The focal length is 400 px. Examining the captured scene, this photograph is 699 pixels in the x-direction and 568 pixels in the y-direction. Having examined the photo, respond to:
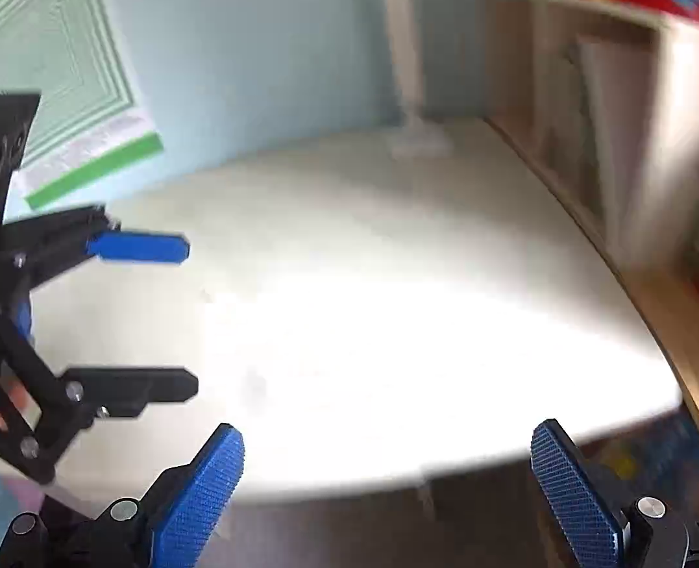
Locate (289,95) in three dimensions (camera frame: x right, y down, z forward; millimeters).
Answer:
(-128, -388, 751)

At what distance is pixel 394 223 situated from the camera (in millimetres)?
605

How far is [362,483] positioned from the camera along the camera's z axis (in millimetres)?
290

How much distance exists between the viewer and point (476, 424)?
308 mm

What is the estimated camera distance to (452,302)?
440 mm

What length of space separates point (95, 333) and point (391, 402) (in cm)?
52.0

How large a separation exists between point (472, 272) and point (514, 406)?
20.4 cm

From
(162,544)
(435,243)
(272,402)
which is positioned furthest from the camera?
(435,243)

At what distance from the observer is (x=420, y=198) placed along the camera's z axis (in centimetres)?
65.3

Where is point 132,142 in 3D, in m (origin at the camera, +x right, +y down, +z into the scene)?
(-0.503, -0.334, 0.783)

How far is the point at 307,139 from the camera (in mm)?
808

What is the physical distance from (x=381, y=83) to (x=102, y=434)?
30.18 inches

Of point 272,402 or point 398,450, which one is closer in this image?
point 398,450

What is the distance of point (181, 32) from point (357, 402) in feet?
2.550

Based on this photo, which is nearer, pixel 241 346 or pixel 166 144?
pixel 241 346

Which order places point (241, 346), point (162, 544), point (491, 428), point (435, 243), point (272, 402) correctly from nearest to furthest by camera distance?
point (162, 544)
point (491, 428)
point (272, 402)
point (241, 346)
point (435, 243)

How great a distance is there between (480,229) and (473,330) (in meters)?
0.208

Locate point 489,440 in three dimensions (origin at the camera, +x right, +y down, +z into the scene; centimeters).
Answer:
(11.3, 12.7, 29.3)

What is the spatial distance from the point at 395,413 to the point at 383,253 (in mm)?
263

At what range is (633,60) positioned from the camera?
0.305m

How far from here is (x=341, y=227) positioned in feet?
2.058

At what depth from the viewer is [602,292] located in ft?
1.293

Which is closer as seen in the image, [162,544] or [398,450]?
[162,544]
